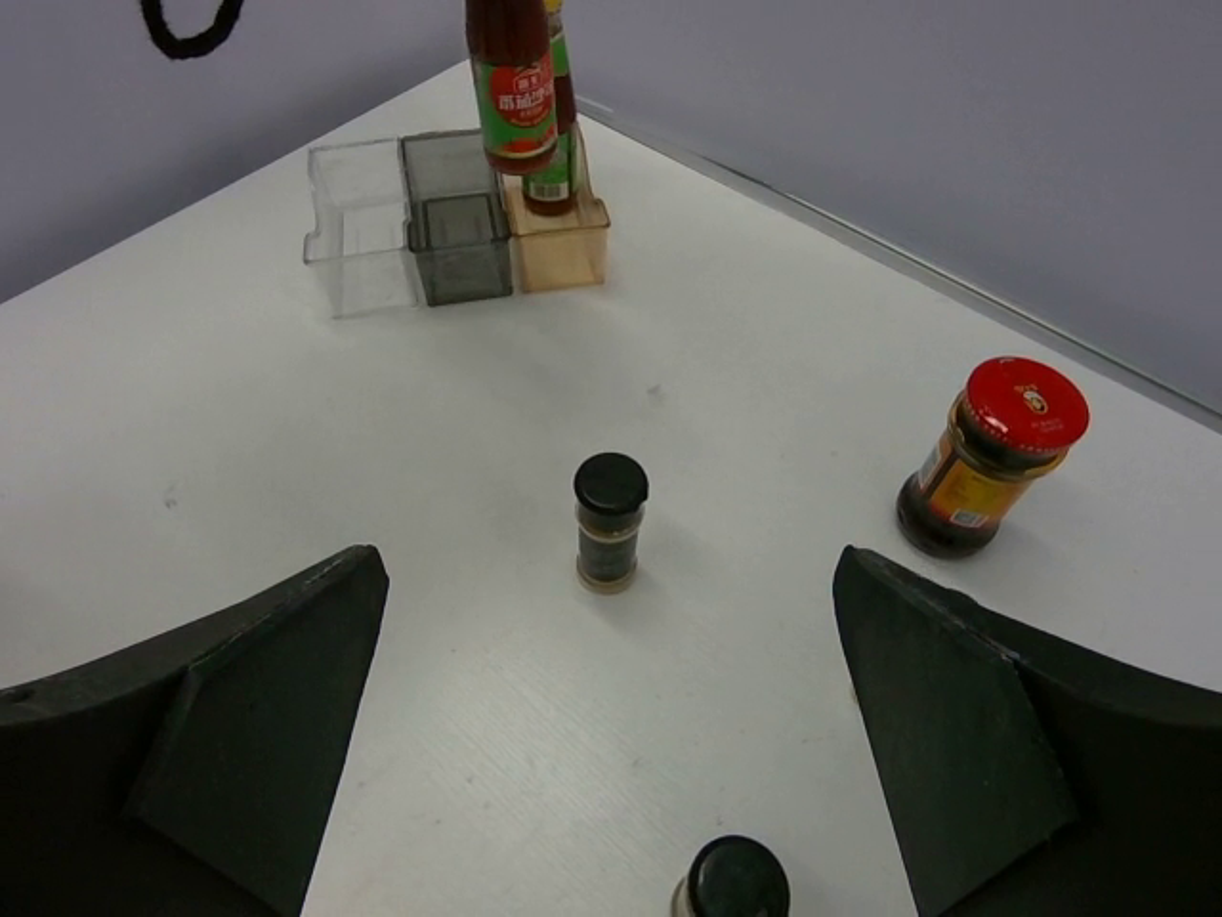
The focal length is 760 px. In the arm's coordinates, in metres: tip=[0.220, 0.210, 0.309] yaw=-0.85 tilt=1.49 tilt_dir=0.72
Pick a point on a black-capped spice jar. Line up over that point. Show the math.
Black-capped spice jar: pixel (608, 482)
Where the gripper would land: (599, 840)
Offset right in the image ≈ 0.003 m
Offset up in the image ≈ 0.160 m
Image right, in the arm's axes = (cos(yaw), sin(yaw)) = (cos(-0.85), sin(-0.85)) = (0.660, -0.751)
Image up, in the arm's axes = (-sin(yaw), cos(yaw)) = (0.751, 0.660)
Move = offset right × image right + offset up × image up = 0.003 × (0.660, -0.751) + 0.160 × (0.751, 0.660) = (0.122, 0.103) m
Goal = tip + move = (0.220, 0.210) + (0.122, 0.103) = (0.342, 0.313) m
Distance to move = √(0.122² + 0.103²) = 0.160 m
Lined up to begin with (within 0.02 m)? 0.160 ≥ 0.02, so no
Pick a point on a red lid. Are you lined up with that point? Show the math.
Red lid: pixel (1020, 400)
Where the gripper would land: (599, 840)
Offset right in the image ≈ 0.228 m
Offset up in the image ≈ 0.196 m
Image right, in the arm's axes = (cos(yaw), sin(yaw)) = (cos(-0.85), sin(-0.85)) = (0.660, -0.751)
Image up, in the arm's axes = (-sin(yaw), cos(yaw)) = (0.751, 0.660)
Move = offset right × image right + offset up × image up = 0.228 × (0.660, -0.751) + 0.196 × (0.751, 0.660) = (0.298, -0.042) m
Goal = tip + move = (0.220, 0.210) + (0.298, -0.042) = (0.518, 0.168) m
Distance to move = √(0.298² + (-0.042)²) = 0.301 m
Lined up (within 0.02 m)? 0.301 ≥ 0.02, so no
